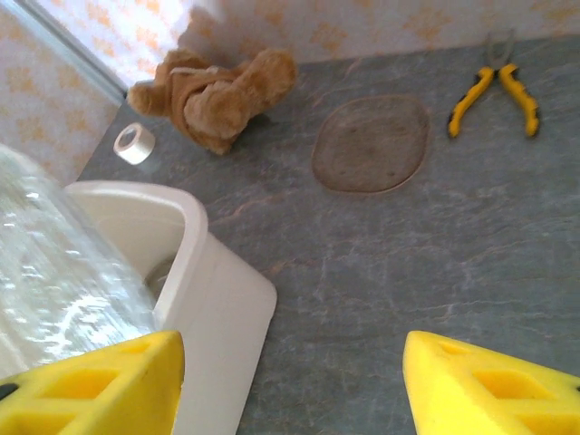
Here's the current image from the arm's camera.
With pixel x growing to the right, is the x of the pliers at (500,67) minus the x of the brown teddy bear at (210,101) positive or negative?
Positive.
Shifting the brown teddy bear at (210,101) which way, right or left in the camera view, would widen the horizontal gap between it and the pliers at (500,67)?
Left.
